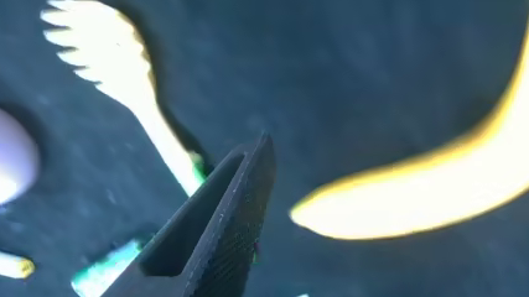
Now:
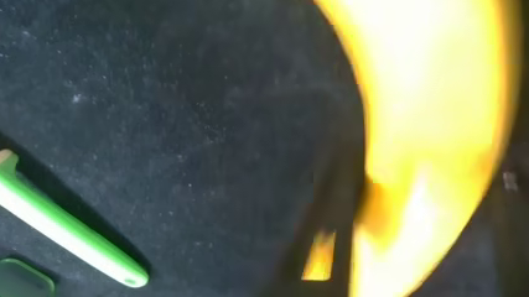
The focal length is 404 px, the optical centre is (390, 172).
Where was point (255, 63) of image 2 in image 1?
[373, 110]
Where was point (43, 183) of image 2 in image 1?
[208, 176]
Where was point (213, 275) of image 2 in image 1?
[300, 255]
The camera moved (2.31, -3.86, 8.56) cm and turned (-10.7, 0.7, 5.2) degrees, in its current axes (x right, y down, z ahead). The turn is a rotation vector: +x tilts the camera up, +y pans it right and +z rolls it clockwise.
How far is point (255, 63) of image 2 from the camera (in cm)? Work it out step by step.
Match in image 1: (373, 110)
Lens distortion: small
Corrected for the turn = (373, 110) rotated by (10.7, -0.7, -5.2) degrees = (358, 32)
Disparity in x = 358 - 255 = 103 px
Pixels from centre = 358 - 390 = -32 px
Depth = (focal length × move right - pixels from centre × move ahead) / disparity = (404 × 2.31 - (-32) × 8.56) / 103 = (933.24 - (-273.92)) / 103 = 1207.16 / 103 = 11.7 cm
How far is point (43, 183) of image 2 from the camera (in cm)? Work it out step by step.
Match in image 1: (208, 176)
Lens distortion: small
Corrected for the turn = (208, 176) rotated by (10.7, -0.7, -5.2) degrees = (197, 117)
Disparity in x = 197 - 43 = 154 px
Pixels from centre = 197 - 390 = -193 px
Depth = (focal length × move right - pixels from centre × move ahead) / disparity = (404 × 2.31 - (-193) × 8.56) / 154 = (933.24 - (-1652.08)) / 154 = 2585.32 / 154 = 16.8 cm
